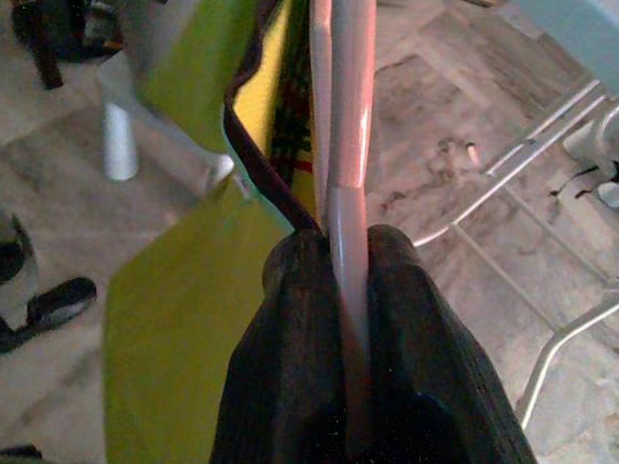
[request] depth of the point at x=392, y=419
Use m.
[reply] 0.061
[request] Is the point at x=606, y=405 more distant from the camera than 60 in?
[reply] Nope
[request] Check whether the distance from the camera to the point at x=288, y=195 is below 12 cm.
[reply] Yep
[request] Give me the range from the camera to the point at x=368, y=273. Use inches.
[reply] 3.0
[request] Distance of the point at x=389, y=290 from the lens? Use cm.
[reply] 6.9
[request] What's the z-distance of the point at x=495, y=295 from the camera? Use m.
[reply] 1.065
